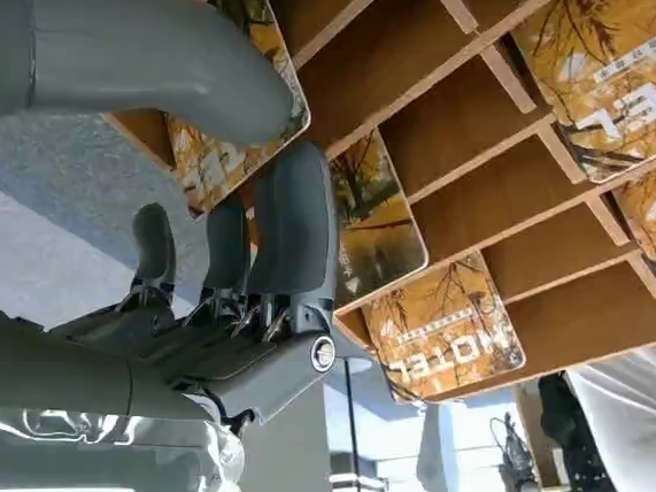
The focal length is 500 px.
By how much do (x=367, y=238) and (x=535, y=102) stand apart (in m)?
0.061

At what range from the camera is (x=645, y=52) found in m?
0.116

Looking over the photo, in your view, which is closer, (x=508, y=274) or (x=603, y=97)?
(x=603, y=97)

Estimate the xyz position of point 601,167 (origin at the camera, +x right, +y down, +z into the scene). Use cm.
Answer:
(6.3, -1.8, 12.0)

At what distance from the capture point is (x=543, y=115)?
0.130 m

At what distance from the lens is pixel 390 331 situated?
0.652 feet

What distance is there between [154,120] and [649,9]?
5.54 inches

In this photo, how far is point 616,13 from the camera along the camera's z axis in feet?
0.393

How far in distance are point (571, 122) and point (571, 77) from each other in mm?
11

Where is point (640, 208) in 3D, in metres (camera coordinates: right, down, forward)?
(0.090, -0.011, 0.148)

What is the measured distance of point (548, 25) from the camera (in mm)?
129

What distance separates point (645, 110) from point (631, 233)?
0.159 feet

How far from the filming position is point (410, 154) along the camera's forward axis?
0.159 m

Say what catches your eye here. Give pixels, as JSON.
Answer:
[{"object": "hotel card", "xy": [228, 147]}]

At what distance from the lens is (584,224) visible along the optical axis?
0.529ft

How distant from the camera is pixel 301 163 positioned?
0.434ft

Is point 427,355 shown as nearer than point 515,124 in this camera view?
No
